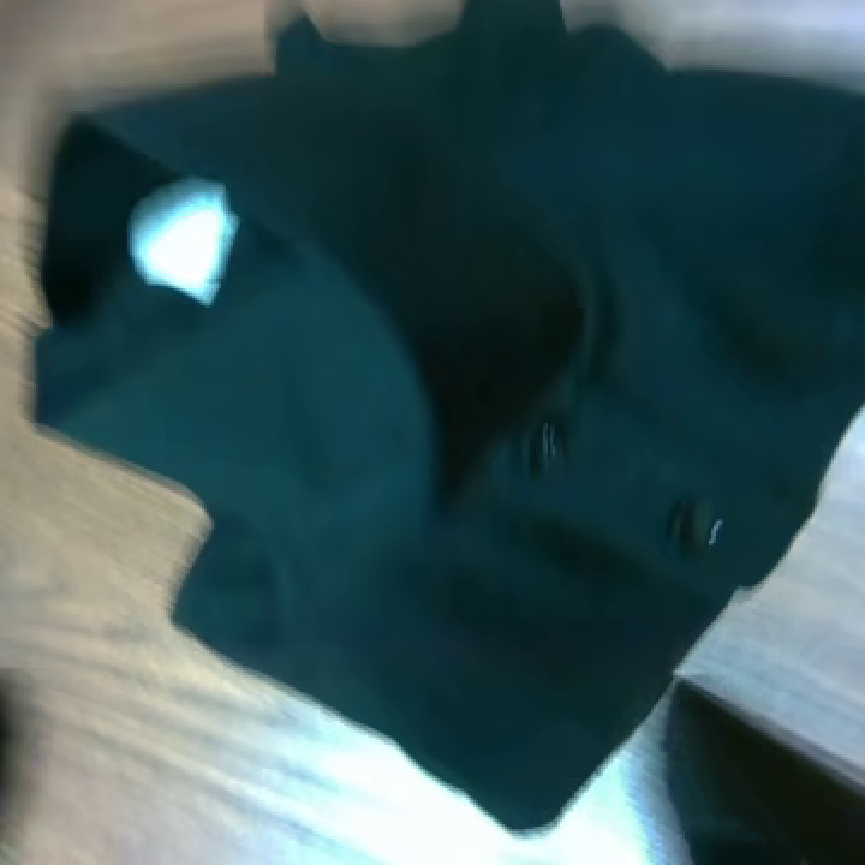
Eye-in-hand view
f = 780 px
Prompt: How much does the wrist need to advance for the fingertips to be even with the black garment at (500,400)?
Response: Estimated 14.1 cm.

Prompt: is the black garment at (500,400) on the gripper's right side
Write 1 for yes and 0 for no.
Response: 1

